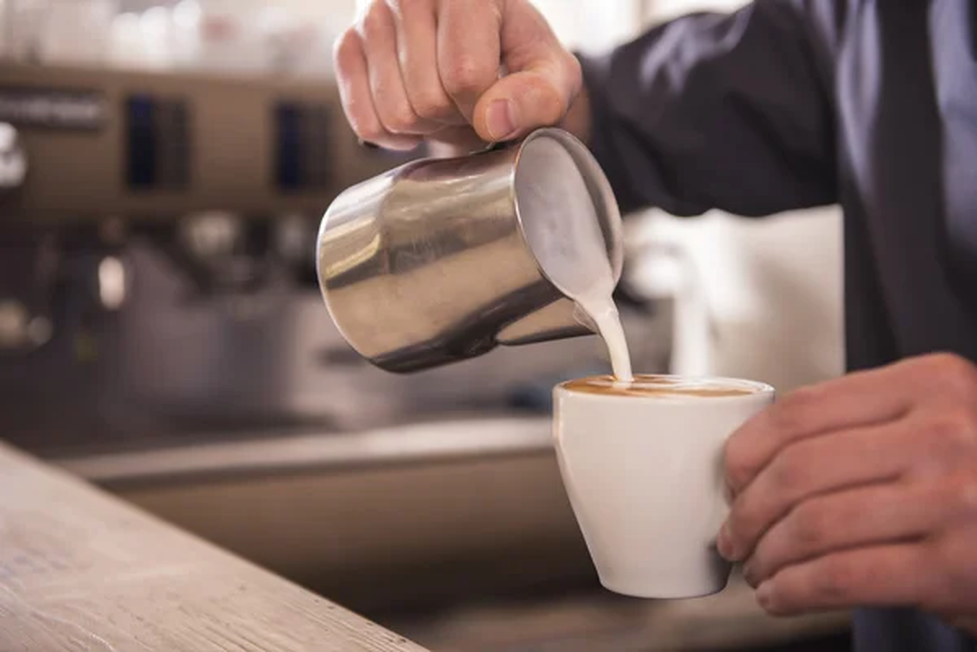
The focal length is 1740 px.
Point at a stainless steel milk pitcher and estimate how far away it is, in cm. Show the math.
Position in the image: (448, 259)
Endpoints: (324, 299), (614, 204)
Size in pixels = √((614 − 324)² + (299 − 204)²) = 305 px
Real size ≈ 11.1 cm
Depth = focal length × real size ÷ size in pixels = 1740 × 11.1 ÷ 305 = 63.3 cm
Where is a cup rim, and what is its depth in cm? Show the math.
Position in the image: (678, 396)
Endpoints: (554, 390), (774, 388)
Size in pixels = √((774 − 554)² + (390 − 388)²) = 220 px
Real size ≈ 7.5 cm
Depth = focal length × real size ÷ size in pixels = 1740 × 7.5 ÷ 220 = 59.3 cm
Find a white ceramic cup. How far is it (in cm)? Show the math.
Position in the image: (652, 480)
Endpoints: (652, 597), (653, 377)
Size in pixels = √((653 − 652)² + (597 − 377)²) = 220 px
Real size ≈ 7.4 cm
Depth = focal length × real size ÷ size in pixels = 1740 × 7.4 ÷ 220 = 58.5 cm
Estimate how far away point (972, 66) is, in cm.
72.1
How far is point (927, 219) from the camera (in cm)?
74.6
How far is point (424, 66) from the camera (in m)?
0.663
